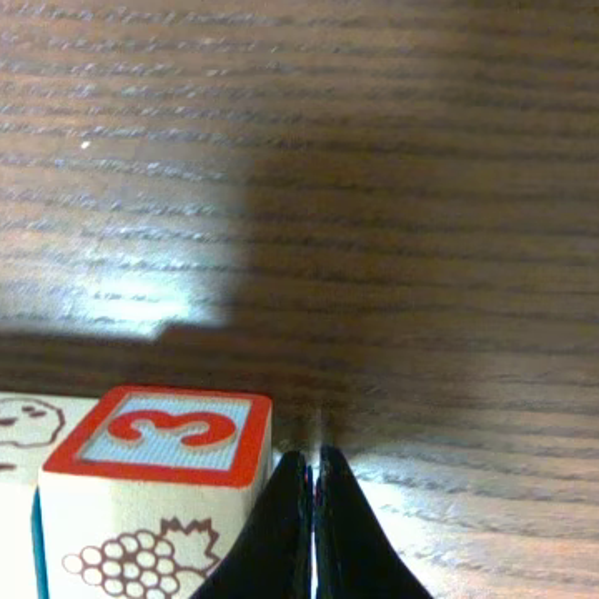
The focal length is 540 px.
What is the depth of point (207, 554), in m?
0.076
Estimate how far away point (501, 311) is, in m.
0.094
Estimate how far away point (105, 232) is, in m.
0.094
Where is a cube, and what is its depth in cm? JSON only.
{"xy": [153, 475], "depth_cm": 7.5}
